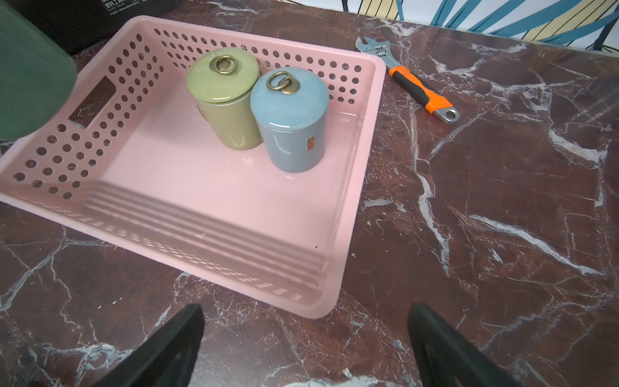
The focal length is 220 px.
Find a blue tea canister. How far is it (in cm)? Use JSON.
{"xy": [289, 94], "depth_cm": 20.9}
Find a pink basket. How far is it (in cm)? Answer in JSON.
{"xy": [127, 170], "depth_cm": 29.6}
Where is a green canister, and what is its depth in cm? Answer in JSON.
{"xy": [222, 75], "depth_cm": 22.3}
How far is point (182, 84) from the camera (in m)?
0.353
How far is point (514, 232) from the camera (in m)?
0.246
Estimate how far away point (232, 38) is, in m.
0.275
